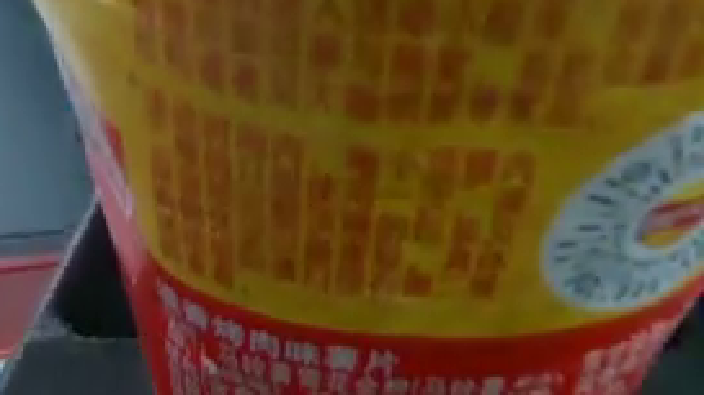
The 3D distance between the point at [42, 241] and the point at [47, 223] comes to 0.3 inches.
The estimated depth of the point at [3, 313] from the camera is 11.7 inches.
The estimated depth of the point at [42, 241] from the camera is 11.8 inches.
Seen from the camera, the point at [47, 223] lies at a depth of 12.0 inches.
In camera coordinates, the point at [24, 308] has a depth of 11.8 inches.
